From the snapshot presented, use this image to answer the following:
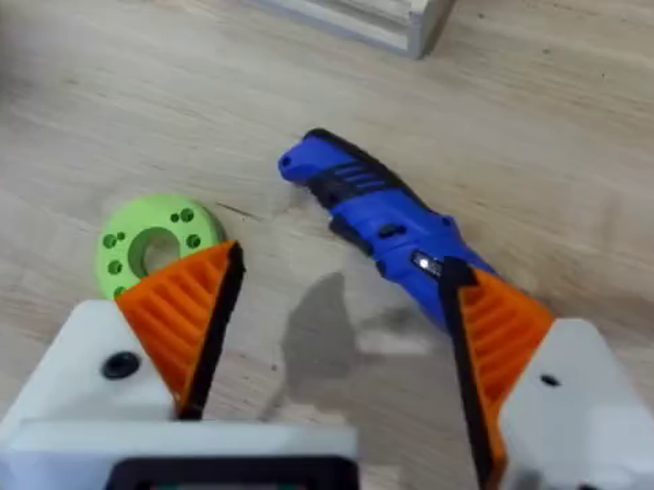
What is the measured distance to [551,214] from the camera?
0.330 m

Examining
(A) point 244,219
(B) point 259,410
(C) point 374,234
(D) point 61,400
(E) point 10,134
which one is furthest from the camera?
(E) point 10,134

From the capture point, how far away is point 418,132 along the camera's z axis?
351 mm

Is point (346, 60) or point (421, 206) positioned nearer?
point (421, 206)

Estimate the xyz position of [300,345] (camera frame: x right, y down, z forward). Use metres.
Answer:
(-0.018, 0.067, 0.335)

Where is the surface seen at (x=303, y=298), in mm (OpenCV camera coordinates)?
(-16, 37, 340)

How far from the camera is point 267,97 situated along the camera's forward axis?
0.370m

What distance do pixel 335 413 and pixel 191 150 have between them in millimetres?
214

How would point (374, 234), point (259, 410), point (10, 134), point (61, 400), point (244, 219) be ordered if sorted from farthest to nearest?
point (10, 134)
point (244, 219)
point (259, 410)
point (374, 234)
point (61, 400)

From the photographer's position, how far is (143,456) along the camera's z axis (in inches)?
4.52

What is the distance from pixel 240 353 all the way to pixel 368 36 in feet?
0.799

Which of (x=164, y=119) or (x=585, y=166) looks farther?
(x=164, y=119)

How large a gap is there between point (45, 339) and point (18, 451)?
274 millimetres

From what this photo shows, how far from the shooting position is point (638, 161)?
329mm

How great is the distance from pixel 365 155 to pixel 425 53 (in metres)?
0.103

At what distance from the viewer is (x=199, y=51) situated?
0.385 metres

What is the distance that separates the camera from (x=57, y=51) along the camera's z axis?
40.1cm

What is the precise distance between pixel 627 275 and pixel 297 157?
0.736 feet

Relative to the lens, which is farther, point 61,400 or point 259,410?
point 259,410

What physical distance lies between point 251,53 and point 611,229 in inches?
11.18

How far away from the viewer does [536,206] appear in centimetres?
33.2

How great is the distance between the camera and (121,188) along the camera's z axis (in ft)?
1.220

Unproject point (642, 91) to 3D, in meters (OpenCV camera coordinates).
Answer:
(0.215, -0.105, 0.337)
